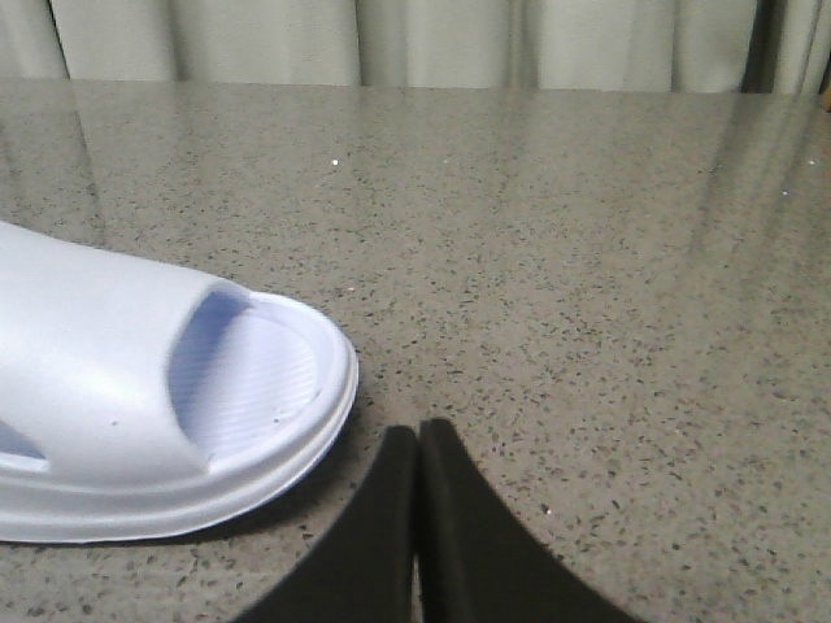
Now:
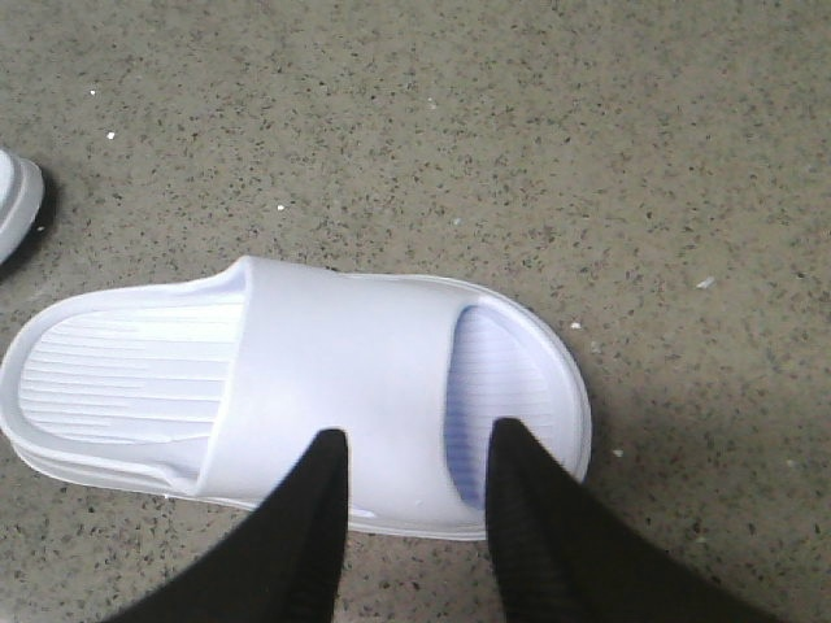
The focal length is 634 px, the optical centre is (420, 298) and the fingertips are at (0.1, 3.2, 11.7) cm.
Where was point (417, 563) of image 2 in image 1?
[98, 581]
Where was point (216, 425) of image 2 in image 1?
out of view
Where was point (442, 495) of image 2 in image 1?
[152, 415]
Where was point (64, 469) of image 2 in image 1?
out of view
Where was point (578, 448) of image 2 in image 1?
[336, 402]
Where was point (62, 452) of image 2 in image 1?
out of view
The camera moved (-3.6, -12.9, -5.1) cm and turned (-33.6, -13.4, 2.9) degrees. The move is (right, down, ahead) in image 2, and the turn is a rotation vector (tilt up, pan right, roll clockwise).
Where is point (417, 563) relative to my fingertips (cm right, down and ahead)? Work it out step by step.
Same point in image 1: (98, 581)
Lens distortion: small
With the camera's turn undone = (98, 581) rotated by (33.6, 13.4, -2.9) degrees = (290, 194)
Parallax in y = 194 - 563 = -369 px
Pixels from centre = 194 - 298 = -104 px
Depth = (focal length * move down - pixels from centre * move ahead) / parallax = (634 * (-12.9) - (-104) * (-5.1)) / (-369) = (-8178.6 - 530.4) / (-369) = -8709 / (-369) = 23.6 cm
Right of the camera = (x - centre x) * depth / focal length = (417 - 420) * 23.6 / 634 = -0.1 cm
Down from the camera = (y - centre y) * depth / focal length = (563 - 298) * 23.6 / 634 = 9.9 cm
Offset = (right, down, depth) - fingertips = (-0.1, 9.9, 23.6) - (0.1, 3.2, 11.7) = (-0.2, 6.7, 11.9) cm
Is that point where the fingertips would close? no
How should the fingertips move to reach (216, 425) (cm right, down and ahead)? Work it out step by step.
Same point in image 1: out of view, so can't triangulate
Depth: about 21.0 cm
Right of the camera = (x - centre x) * depth / focal length = (216 - 420) * 21.0 / 634 = -6.8 cm
Down from the camera = (y - centre y) * depth / focal length = (425 - 298) * 21.0 / 634 = 4.2 cm
Offset = (right, down, depth) - fingertips = (-6.8, 4.2, 21.0) - (0.1, 3.2, 11.7) = (-6.9, 1.0, 9.3) cm
Is that point where the fingertips would close? no
